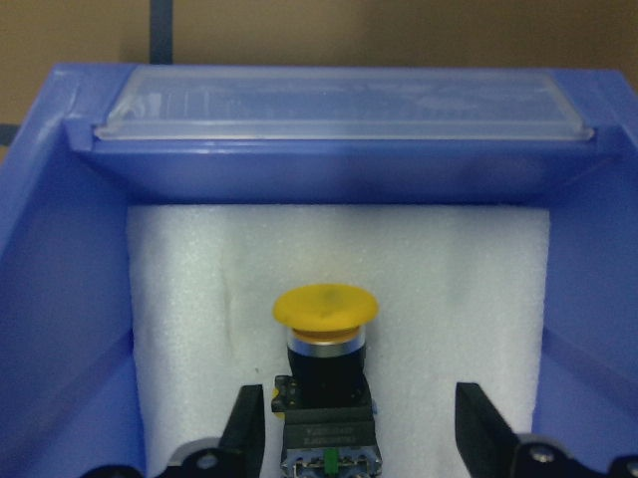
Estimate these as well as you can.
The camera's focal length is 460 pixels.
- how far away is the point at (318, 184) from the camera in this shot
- 17.0cm.
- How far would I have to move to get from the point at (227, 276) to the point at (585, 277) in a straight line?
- 13.5cm.
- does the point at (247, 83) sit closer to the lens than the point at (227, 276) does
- Yes.
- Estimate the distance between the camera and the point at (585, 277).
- 16.7cm.
